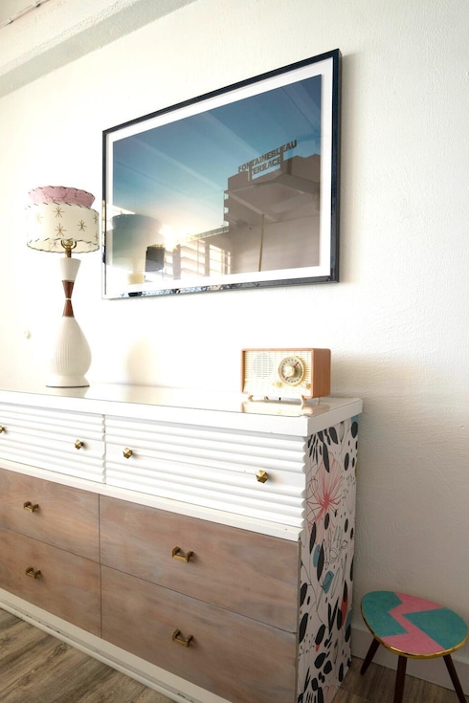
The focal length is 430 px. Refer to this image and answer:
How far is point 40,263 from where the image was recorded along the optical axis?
7.98 feet

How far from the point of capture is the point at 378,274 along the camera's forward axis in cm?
145

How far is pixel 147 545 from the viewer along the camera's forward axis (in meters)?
1.24

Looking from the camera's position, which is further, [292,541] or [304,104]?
[304,104]

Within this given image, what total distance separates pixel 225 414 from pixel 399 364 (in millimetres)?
660

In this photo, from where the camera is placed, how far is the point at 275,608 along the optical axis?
1.02 m

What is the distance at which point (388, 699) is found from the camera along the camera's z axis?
1232 mm

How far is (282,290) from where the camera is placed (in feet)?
5.32

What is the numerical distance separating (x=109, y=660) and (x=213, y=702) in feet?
1.43

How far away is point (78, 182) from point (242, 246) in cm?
110

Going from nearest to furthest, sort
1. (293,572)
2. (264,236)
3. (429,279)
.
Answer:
(293,572)
(429,279)
(264,236)

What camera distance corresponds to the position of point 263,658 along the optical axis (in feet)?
3.40

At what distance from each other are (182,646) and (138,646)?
0.62 ft

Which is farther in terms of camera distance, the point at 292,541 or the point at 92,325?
the point at 92,325

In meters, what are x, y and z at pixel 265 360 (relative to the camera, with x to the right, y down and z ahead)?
(0.09, 0.03, 1.26)

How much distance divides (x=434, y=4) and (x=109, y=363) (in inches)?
71.3

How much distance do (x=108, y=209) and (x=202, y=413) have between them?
138cm

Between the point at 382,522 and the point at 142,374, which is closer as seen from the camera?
the point at 382,522

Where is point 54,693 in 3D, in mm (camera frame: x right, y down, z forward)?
(-555, 1054, 1240)

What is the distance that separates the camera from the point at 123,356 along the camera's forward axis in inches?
80.7

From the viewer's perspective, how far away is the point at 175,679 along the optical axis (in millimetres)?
1197

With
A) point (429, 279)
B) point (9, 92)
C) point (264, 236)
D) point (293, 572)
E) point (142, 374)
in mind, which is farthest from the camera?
point (9, 92)

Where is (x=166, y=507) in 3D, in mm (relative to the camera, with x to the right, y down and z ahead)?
(-198, 454, 1207)
